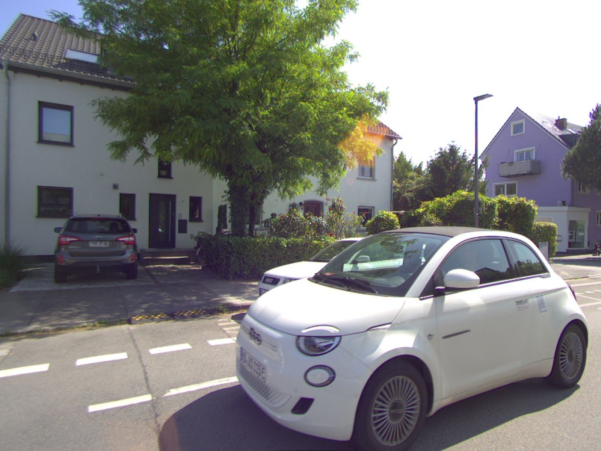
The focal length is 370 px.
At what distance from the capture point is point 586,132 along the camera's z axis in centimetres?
2624

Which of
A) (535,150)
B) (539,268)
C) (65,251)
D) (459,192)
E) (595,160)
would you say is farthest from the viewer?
(535,150)

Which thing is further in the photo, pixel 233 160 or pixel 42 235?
pixel 42 235

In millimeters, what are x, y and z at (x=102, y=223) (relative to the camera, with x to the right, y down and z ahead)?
(-4831, -53, 9227)

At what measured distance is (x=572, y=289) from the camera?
12.1 feet

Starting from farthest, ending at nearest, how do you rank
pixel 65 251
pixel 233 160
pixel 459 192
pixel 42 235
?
pixel 459 192 → pixel 42 235 → pixel 233 160 → pixel 65 251

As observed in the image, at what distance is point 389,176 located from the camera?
69.0 ft

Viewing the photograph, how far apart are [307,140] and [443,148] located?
14255 millimetres

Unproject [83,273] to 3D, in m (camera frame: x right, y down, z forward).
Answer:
(-5.38, 1.14, 9.36)

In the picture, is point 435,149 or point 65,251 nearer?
point 65,251

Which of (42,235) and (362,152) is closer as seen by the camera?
(362,152)

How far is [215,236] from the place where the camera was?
10.4 metres

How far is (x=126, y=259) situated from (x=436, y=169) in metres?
16.5

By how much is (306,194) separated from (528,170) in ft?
85.1

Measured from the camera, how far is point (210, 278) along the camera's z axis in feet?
30.2

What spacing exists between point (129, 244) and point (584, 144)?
99.5 ft

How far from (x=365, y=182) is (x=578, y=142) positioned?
59.2 ft

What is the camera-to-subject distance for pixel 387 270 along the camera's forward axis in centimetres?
335

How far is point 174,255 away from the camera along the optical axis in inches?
540

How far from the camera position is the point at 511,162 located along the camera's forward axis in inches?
1314

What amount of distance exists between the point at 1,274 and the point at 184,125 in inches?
210

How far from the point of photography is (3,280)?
814 centimetres

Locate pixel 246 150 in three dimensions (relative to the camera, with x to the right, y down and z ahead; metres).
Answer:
(-1.32, -1.80, 9.22)
